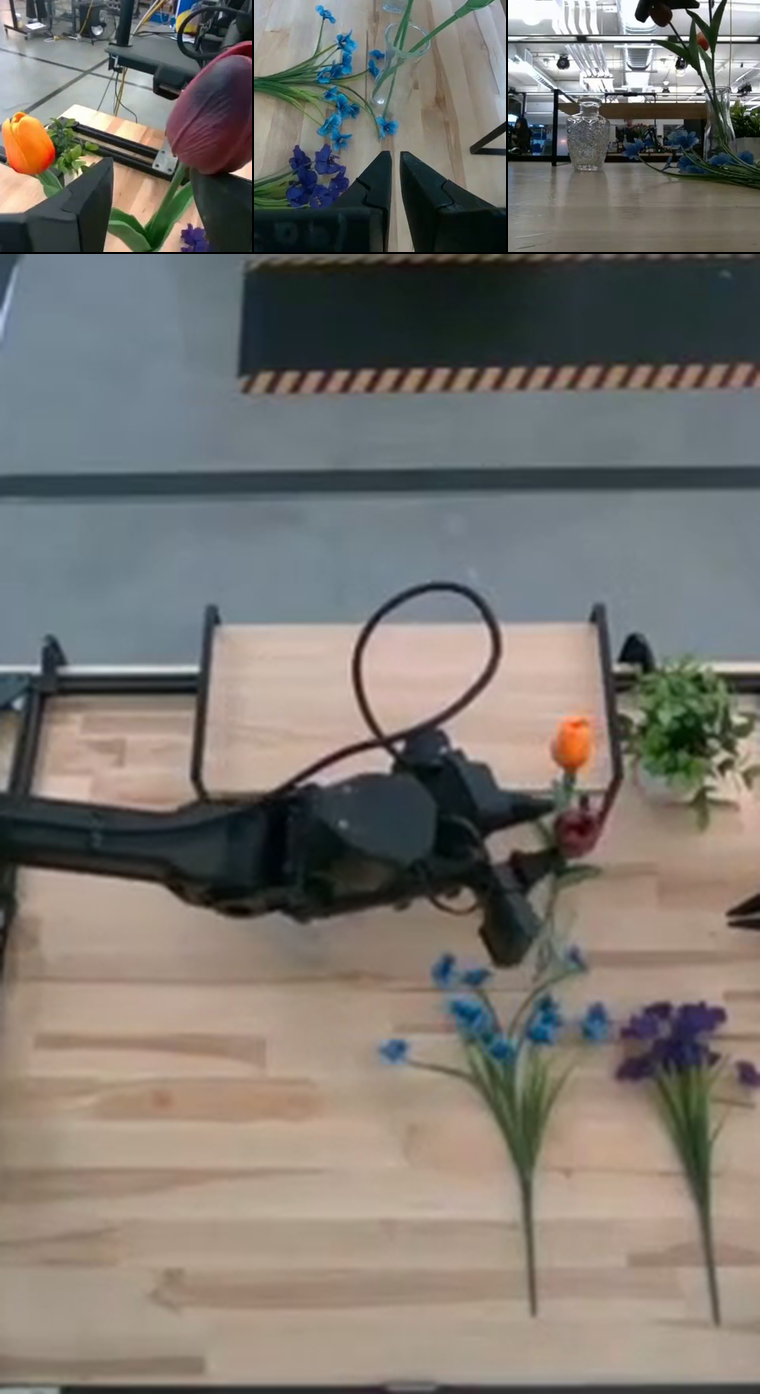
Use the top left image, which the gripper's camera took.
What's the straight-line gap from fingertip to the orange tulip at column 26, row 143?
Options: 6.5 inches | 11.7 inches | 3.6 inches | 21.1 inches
3.6 inches
